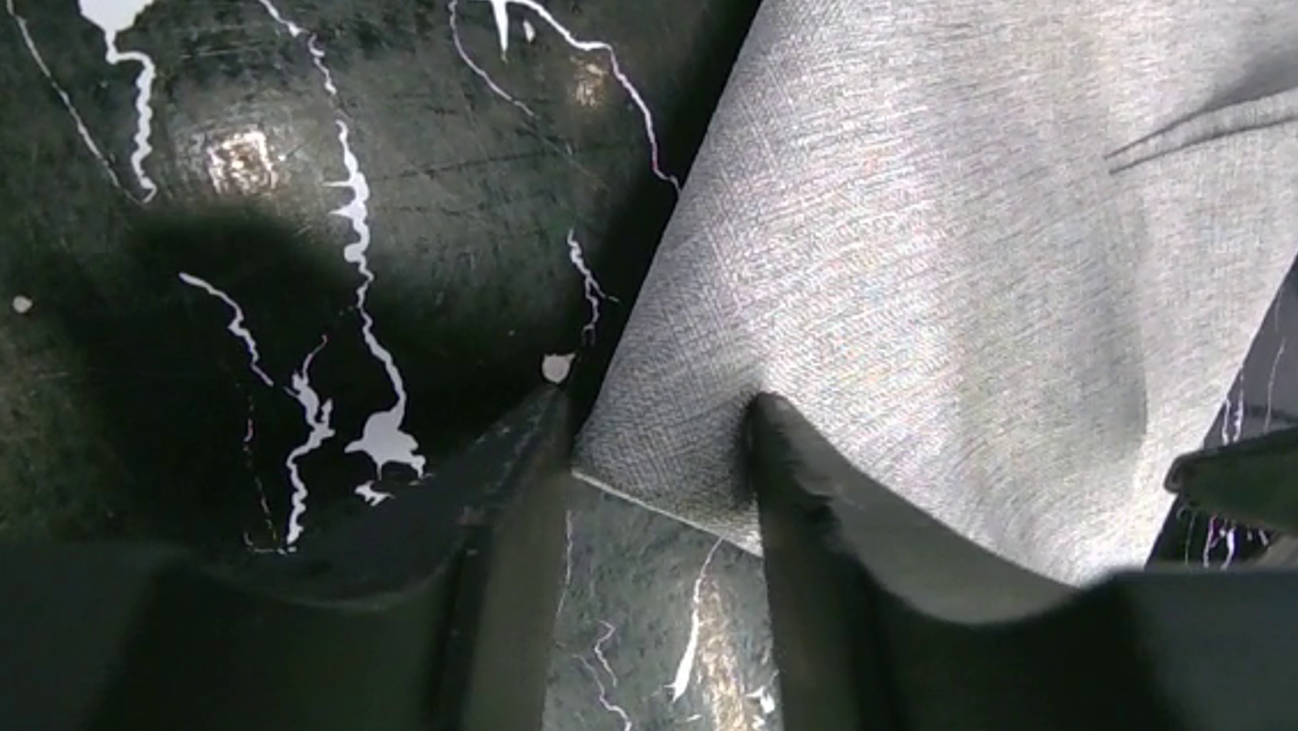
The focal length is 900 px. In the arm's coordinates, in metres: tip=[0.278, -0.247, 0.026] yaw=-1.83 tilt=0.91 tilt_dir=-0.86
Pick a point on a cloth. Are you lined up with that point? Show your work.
Cloth: pixel (1055, 93)
Spot straight below the gripper: (667, 414)
Gap right in the picture ≈ 0.120 m
Gap up in the picture ≈ 0.059 m
Picture right, in the arm's axes = (cos(yaw), sin(yaw)) = (cos(-1.83), sin(-1.83)) = (-0.256, -0.967)
Picture up, in the arm's axes = (-sin(yaw), cos(yaw)) = (0.967, -0.256)
Move = gap right · picture right + gap up · picture up = 0.120 · (-0.256, -0.967) + 0.059 · (0.967, -0.256) = (0.026, -0.131) m
New position = tip + move = (0.278, -0.247) + (0.026, -0.131) = (0.304, -0.378) m
Distance to move = √(0.026² + (-0.131)²) = 0.134 m
Lined up (within 0.02 m)? 0.134 ≥ 0.02, so no
